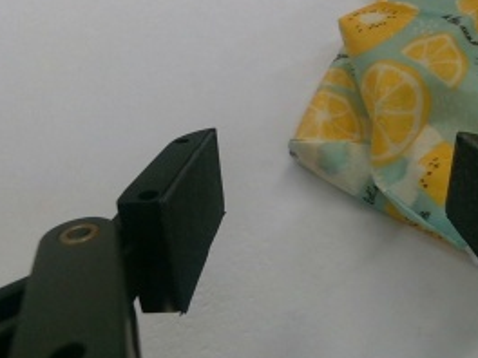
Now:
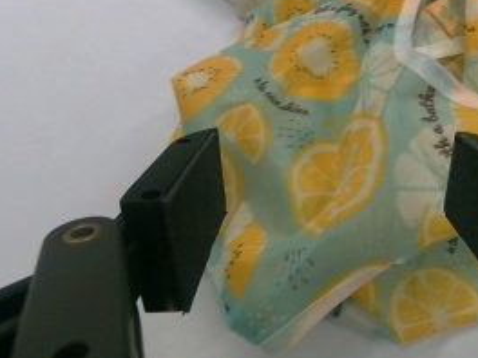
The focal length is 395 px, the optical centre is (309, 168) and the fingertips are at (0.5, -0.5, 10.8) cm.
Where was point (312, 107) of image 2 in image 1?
out of view
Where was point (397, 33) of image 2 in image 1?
out of view
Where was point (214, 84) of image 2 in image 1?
[395, 20]
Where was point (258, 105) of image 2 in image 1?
[452, 36]
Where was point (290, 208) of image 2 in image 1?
out of view
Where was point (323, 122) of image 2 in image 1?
out of view
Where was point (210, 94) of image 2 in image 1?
[392, 29]
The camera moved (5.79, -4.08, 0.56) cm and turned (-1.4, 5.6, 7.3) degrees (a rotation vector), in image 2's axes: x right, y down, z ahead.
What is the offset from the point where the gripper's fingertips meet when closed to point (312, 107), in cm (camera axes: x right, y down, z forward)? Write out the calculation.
Same point in image 1: out of view, so can't triangulate
Depth by eye ≈ 17.7 cm
Right of the camera = (x − centre x) × depth / focal length = (312 − 309) × 17.7 / 395 = 0.1 cm
Down from the camera = (y − centre y) × depth / focal length = (107 − 168) × 17.7 / 395 = -2.7 cm
From the fingertips = (right, down, depth) − fingertips = (0.1, -2.7, 17.7) − (0.5, -0.5, 10.8) = (-0.4, -2.2, 6.9) cm
Between the fingers? no
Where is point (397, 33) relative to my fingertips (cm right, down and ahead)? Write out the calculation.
Same point in image 1: out of view, so can't triangulate
Depth by eye ≈ 18.1 cm
Right of the camera = (x − centre x) × depth / focal length = (397 − 309) × 18.1 / 395 = 4.0 cm
Down from the camera = (y − centre y) × depth / focal length = (33 − 168) × 18.1 / 395 = -6.2 cm
From the fingertips = (right, down, depth) − fingertips = (4.0, -6.2, 18.1) − (0.5, -0.5, 10.8) = (3.5, -5.7, 7.3) cm
Between the fingers? no
